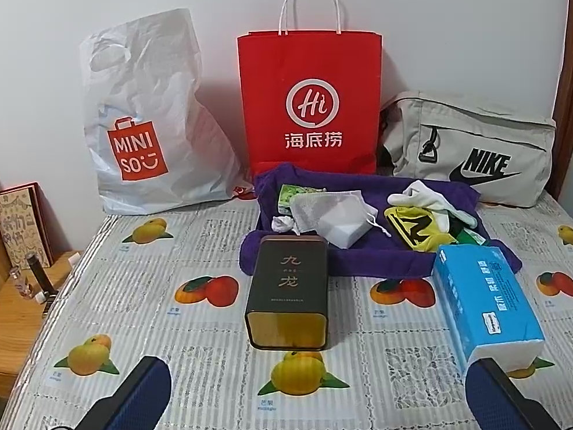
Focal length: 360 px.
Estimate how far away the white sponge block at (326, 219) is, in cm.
49.8
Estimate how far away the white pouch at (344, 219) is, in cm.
49.3
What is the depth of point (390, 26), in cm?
56.4
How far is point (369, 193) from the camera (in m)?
0.60
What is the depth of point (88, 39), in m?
0.36
